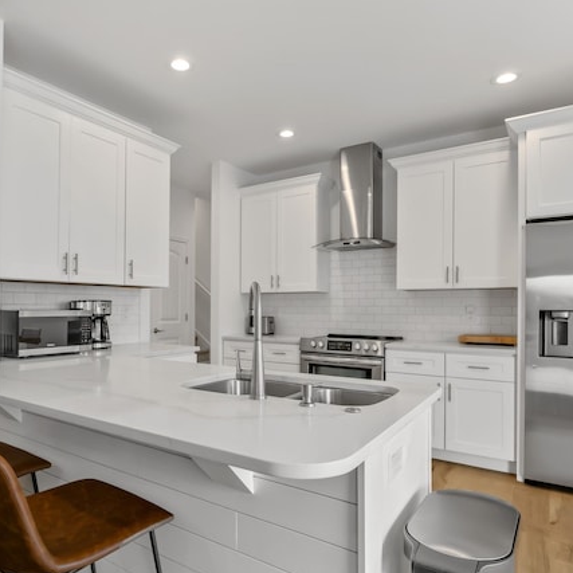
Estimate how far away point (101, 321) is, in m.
3.523
